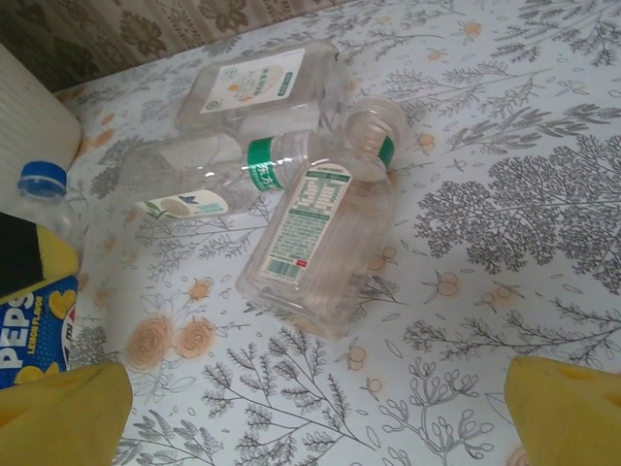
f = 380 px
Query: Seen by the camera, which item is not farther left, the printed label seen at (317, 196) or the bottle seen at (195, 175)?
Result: The printed label.
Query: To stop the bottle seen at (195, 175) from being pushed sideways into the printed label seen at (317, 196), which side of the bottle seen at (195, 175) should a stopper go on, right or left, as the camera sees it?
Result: Right.
